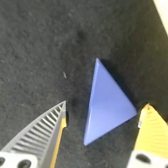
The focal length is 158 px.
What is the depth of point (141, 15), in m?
0.106
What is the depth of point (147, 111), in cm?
11.5
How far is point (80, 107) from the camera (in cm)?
13.3
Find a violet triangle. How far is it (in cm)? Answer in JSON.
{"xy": [108, 105], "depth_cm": 12.6}
